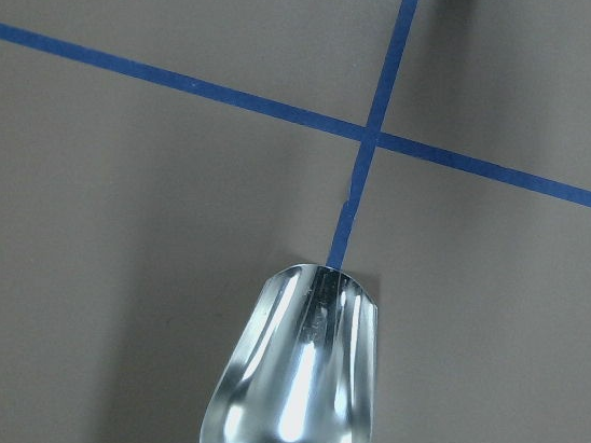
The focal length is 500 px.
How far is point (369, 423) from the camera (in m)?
0.30
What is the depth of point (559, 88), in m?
0.32
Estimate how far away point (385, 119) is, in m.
0.32
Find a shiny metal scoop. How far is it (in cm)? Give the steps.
Position in the image: (291, 403)
Edge pixels: (227, 364), (374, 370)
Apparent size = √((374 − 227)² + (370 − 364)²) = 147 px
Actual size ≈ 8.8 cm
Distance from the camera = focal length × actual size / apparent size = 500 × 8.8 / 147 = 29.9 cm
